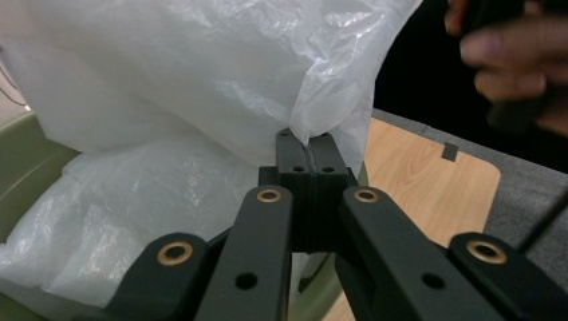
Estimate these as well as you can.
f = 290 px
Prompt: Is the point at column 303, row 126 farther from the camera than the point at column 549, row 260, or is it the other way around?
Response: point at column 549, row 260

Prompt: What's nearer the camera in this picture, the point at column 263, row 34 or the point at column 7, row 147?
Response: point at column 263, row 34

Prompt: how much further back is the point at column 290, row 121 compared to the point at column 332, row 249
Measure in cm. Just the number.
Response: 2.9

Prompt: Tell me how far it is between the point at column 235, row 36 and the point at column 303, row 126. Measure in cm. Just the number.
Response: 4.2

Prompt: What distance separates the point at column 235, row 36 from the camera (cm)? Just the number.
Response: 10.7

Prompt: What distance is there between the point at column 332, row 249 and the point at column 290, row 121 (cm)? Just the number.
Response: 5.4

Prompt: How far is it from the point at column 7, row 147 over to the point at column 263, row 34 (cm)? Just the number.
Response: 17.3

